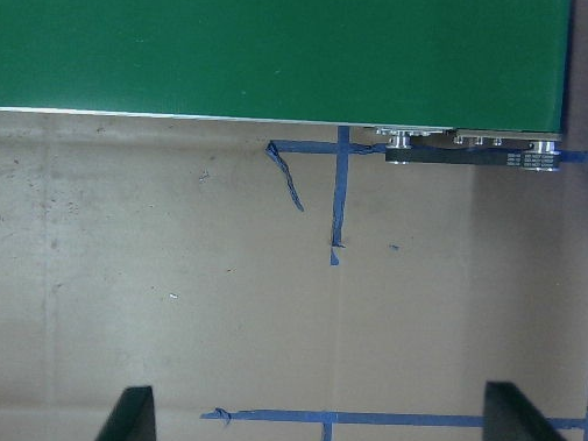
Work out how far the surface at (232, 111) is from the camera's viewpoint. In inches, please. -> ~15.2in
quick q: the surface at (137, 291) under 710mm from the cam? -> Yes
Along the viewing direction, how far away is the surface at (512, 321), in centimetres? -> ~48.9cm
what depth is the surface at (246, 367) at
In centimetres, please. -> ~48.3cm
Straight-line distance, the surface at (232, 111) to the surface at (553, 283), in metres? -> ~0.320m
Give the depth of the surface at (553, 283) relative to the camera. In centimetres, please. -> ~48.6cm
